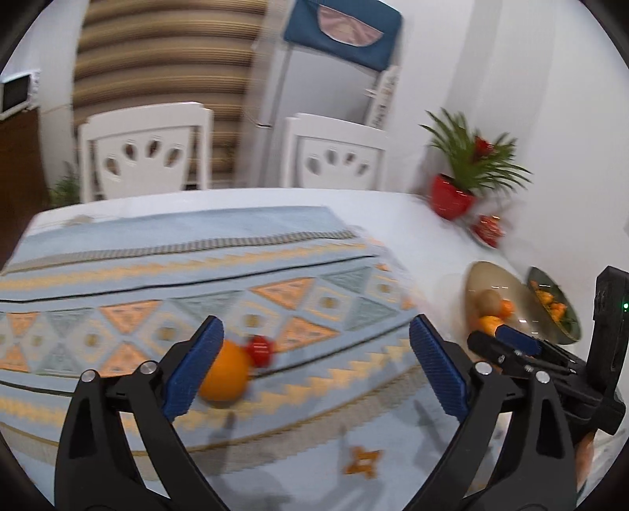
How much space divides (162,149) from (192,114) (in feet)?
0.390

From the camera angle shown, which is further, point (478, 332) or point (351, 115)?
point (351, 115)

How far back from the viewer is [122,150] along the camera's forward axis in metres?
0.429

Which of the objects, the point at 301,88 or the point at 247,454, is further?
the point at 301,88

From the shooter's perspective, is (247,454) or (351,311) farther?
(351,311)

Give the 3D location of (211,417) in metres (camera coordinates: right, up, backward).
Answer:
(-0.095, -0.153, -0.171)

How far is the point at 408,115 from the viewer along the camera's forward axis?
0.710 meters

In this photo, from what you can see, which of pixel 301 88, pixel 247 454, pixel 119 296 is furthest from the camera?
pixel 301 88

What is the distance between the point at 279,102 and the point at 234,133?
72.5 cm

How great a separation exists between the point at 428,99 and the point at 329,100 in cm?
52.4

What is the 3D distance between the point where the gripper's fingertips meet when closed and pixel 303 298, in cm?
17.9

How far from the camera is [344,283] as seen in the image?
34.5cm

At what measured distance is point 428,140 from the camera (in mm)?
664

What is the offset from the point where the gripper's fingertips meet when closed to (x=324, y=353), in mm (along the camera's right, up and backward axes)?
(12, -80, -127)

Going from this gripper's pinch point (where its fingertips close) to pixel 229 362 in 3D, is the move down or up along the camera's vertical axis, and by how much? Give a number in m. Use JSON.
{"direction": "down", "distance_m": 0.058}

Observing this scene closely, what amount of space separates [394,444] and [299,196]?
50.2 cm

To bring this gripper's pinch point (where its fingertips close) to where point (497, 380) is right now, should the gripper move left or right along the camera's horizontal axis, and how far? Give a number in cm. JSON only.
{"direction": "right", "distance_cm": 6.2}

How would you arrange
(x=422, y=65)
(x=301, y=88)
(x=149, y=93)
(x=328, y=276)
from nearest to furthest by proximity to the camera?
1. (x=328, y=276)
2. (x=422, y=65)
3. (x=301, y=88)
4. (x=149, y=93)

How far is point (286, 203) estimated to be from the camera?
50.7 centimetres

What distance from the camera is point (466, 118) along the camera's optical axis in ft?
2.117

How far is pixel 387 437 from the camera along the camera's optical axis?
19.0cm

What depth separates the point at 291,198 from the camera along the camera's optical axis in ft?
1.735

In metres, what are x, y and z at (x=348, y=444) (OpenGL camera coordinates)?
(0.033, -0.188, -0.180)

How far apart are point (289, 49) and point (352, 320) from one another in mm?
1054

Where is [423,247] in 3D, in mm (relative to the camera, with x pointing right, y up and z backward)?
(252, 10, -520)

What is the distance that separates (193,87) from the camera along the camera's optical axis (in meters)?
1.163

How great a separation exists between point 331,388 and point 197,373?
0.616ft
